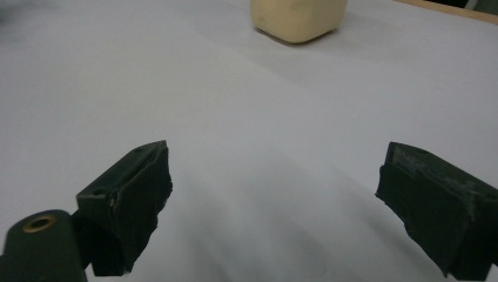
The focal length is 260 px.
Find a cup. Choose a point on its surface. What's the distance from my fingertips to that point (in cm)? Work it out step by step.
Where the fingertips would meet: pixel (268, 155), depth ≈ 11.2 cm
Cup: pixel (297, 18), depth ≈ 23.7 cm
Forward = object depth - fingertip depth = 23.7 - 11.2 = 12.5 cm
Right of the fingertips ≈ 3.7 cm
Down from the fingertips ≈ -12.1 cm
Distance = √(forward² + right² + down²) = √(12.5² + 3.7² + (-12.1)²) = 17.8 cm
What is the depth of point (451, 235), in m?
0.064
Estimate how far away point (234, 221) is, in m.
0.132
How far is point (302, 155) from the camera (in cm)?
16.1
